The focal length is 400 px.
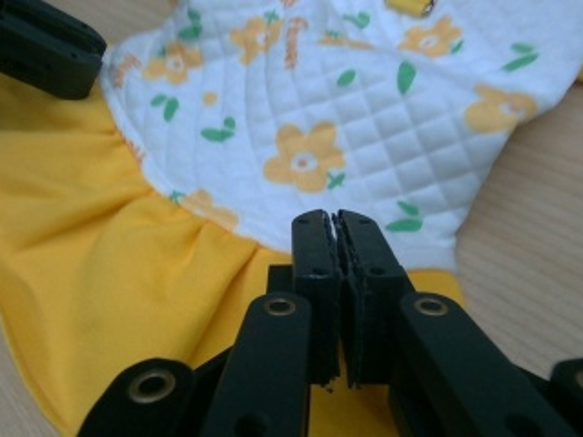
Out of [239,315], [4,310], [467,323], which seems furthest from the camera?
[4,310]

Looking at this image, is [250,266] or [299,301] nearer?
[299,301]

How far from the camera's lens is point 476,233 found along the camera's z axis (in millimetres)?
134

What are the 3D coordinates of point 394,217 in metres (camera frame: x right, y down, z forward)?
(0.033, 0.000, 0.128)

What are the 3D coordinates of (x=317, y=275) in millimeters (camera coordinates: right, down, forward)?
(5, 11, 77)

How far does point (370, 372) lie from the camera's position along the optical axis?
0.078 metres

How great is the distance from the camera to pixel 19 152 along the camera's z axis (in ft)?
0.539

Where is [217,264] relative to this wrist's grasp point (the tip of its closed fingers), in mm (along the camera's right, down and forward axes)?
(-31, 7, 2)

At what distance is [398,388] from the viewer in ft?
0.241

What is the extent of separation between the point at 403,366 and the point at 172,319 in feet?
0.194

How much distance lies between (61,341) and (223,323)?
1.70 inches

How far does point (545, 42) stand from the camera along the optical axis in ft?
0.531

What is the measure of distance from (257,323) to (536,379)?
0.146ft

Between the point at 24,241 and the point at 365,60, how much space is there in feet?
0.471

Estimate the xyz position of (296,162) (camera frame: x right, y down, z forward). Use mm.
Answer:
(2, -20, 142)

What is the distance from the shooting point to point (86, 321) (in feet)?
0.346

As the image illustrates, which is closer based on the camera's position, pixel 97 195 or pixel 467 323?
pixel 467 323

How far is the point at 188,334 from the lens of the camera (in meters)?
0.100

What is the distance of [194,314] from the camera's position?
102 mm

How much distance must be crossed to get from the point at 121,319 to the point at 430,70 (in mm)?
140

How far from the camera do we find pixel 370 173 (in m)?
0.138

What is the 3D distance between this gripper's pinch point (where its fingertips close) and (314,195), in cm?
2.5

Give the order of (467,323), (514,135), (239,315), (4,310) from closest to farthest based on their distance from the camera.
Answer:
(467,323)
(239,315)
(4,310)
(514,135)

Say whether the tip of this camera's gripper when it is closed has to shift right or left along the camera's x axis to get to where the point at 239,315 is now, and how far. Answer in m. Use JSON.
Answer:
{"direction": "left", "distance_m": 0.024}

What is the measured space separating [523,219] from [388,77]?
7.2 centimetres

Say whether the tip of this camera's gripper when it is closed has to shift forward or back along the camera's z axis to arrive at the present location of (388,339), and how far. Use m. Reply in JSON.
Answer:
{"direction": "back", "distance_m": 0.035}

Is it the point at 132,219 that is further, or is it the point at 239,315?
the point at 132,219
